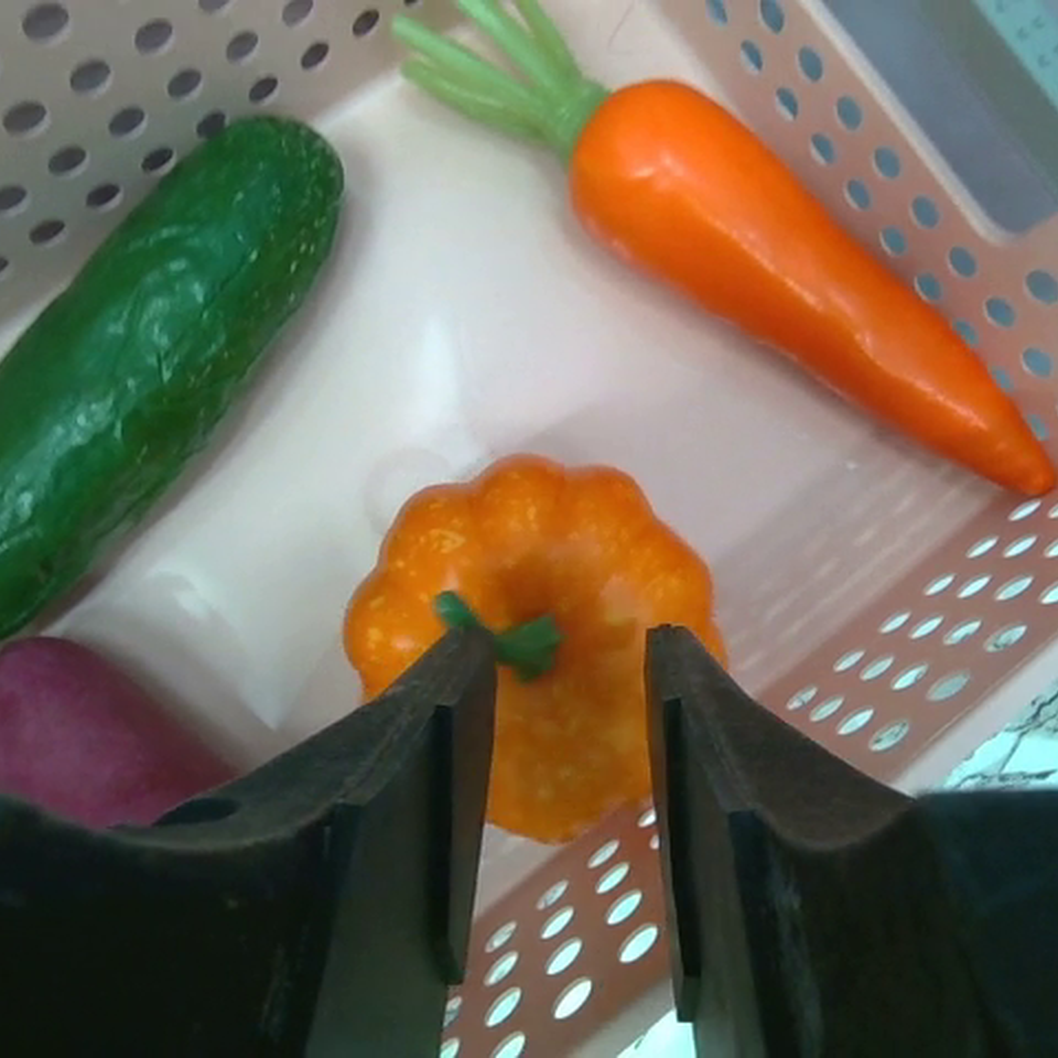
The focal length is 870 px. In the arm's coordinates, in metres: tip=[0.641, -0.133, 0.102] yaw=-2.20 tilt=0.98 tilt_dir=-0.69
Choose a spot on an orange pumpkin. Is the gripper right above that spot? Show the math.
Orange pumpkin: pixel (534, 552)
Spot straight below the gripper: (567, 646)
Error right in the picture ≈ -0.006 m
Error up in the picture ≈ 0.017 m
Picture right, in the arm's axes = (cos(yaw), sin(yaw)) = (cos(-2.20), sin(-2.20)) = (-0.589, -0.808)
Picture up, in the arm's axes = (-sin(yaw), cos(yaw)) = (0.808, -0.589)
Move = error right × picture right + error up × picture up = -0.006 × (-0.589, -0.808) + 0.017 × (0.808, -0.589) = (0.017, -0.005) m
Target = tip + move = (0.641, -0.133) + (0.017, -0.005) = (0.658, -0.138) m
Length of the move = √(0.017² + (-0.005)²) = 0.018 m
Lined up (within 0.02 m)? 0.018 < 0.02, so yes
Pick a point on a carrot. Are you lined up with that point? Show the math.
Carrot: pixel (776, 232)
Spot straight below the gripper: (567, 646)
Error right in the picture ≈ 0.051 m
Error up in the picture ≈ 0.094 m
Picture right, in the arm's axes = (cos(yaw), sin(yaw)) = (cos(-2.20), sin(-2.20)) = (-0.589, -0.808)
Picture up, in the arm's axes = (-sin(yaw), cos(yaw)) = (0.808, -0.589)
Move = error right × picture right + error up × picture up = 0.051 × (-0.589, -0.808) + 0.094 × (0.808, -0.589) = (0.046, -0.097) m
Target = tip + move = (0.641, -0.133) + (0.046, -0.097) = (0.687, -0.230) m
Length of the move = √(0.046² + (-0.097)²) = 0.107 m
Lined up (within 0.02 m)? 0.107 ≥ 0.02, so no
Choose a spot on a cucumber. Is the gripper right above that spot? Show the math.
Cucumber: pixel (113, 419)
Spot straight below the gripper: (567, 646)
Error right in the picture ≈ -0.092 m
Error up in the picture ≈ 0.046 m
Picture right, in the arm's axes = (cos(yaw), sin(yaw)) = (cos(-2.20), sin(-2.20)) = (-0.589, -0.808)
Picture up, in the arm's axes = (-sin(yaw), cos(yaw)) = (0.808, -0.589)
Move = error right × picture right + error up × picture up = -0.092 × (-0.589, -0.808) + 0.046 × (0.808, -0.589) = (0.091, 0.047) m
Target = tip + move = (0.641, -0.133) + (0.091, 0.047) = (0.732, -0.086) m
Length of the move = √(0.091² + 0.047²) = 0.102 m
Lined up (within 0.02 m)? 0.102 ≥ 0.02, so no
